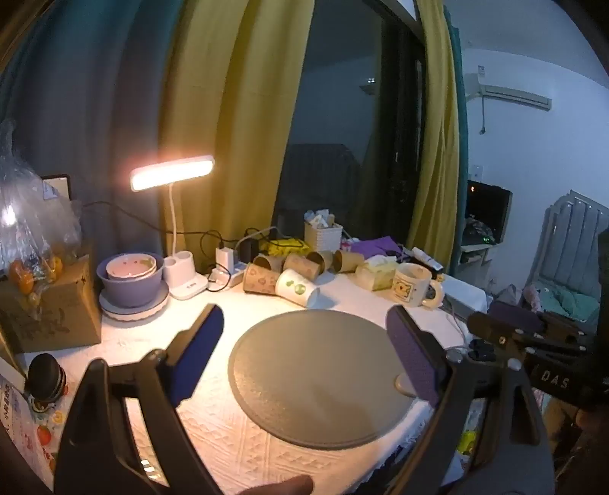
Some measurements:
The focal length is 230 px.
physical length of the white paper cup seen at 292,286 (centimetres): 9.5
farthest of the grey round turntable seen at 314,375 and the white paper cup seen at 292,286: white paper cup
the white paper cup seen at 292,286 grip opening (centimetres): 6.2
